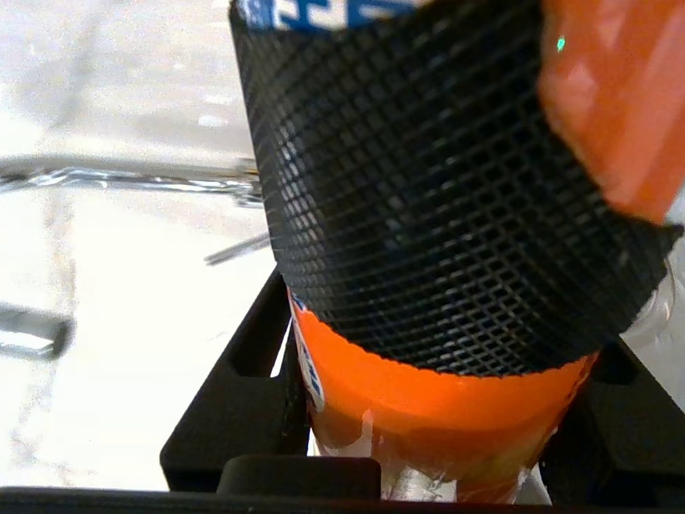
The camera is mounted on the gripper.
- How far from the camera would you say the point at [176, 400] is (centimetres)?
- 59.6 centimetres
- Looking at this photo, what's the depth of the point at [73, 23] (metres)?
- 0.382 metres
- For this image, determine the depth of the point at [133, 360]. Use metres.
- 0.553 metres
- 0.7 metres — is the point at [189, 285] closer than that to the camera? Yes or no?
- Yes
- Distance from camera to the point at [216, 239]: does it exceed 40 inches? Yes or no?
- No
